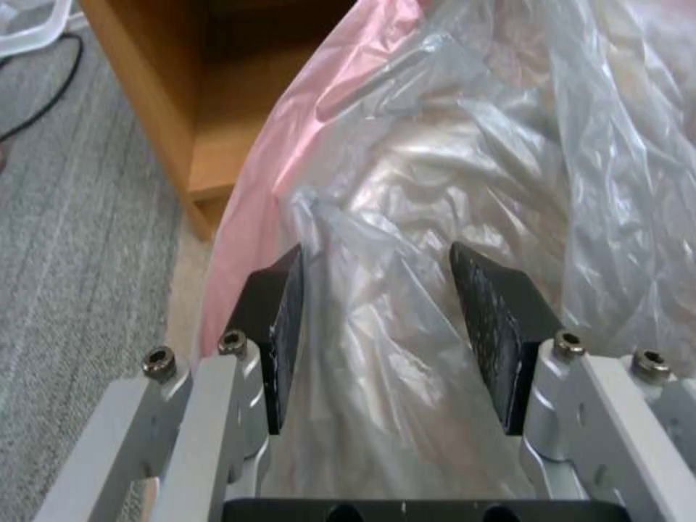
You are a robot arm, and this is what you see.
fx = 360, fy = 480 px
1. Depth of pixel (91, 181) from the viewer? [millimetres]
around 528 mm
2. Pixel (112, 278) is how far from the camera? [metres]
around 0.451 m
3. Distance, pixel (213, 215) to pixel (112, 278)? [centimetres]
around 14.4 cm
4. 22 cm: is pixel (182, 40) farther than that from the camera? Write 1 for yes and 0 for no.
1
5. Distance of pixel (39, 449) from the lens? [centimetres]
around 36.5 cm
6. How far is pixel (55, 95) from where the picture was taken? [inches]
around 24.5 in
